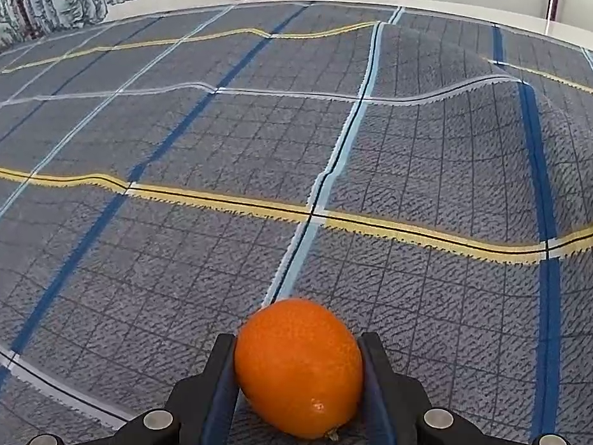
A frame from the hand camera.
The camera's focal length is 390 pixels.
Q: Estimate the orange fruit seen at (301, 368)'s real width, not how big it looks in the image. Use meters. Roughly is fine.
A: 0.04 m
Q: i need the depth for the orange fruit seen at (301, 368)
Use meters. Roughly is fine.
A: 0.10 m
